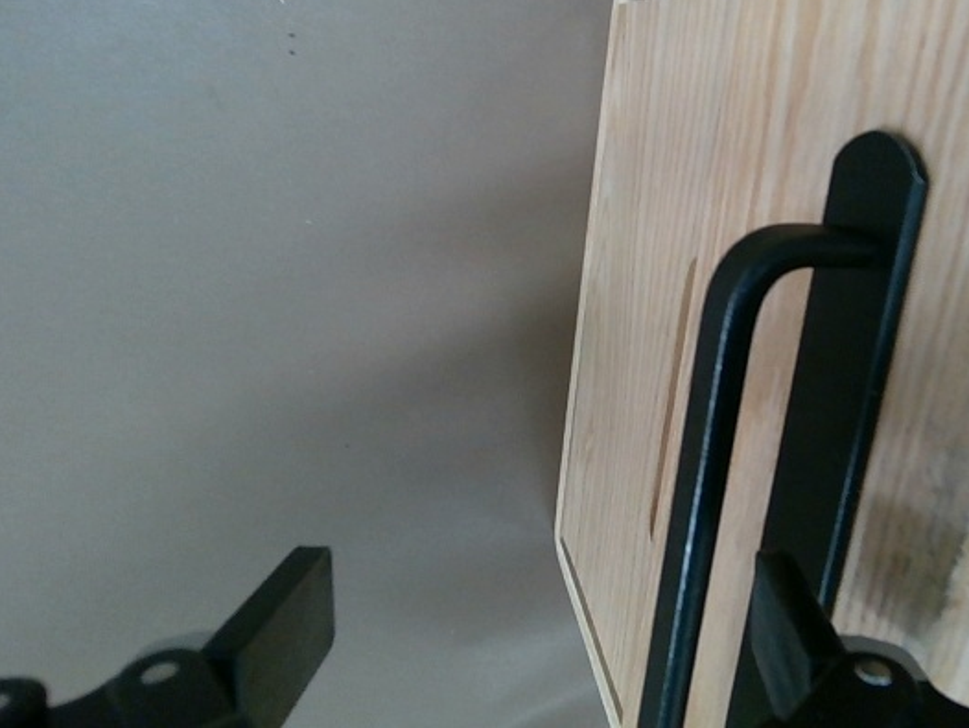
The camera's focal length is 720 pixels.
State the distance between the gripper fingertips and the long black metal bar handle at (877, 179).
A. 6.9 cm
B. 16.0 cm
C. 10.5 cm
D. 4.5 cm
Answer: C
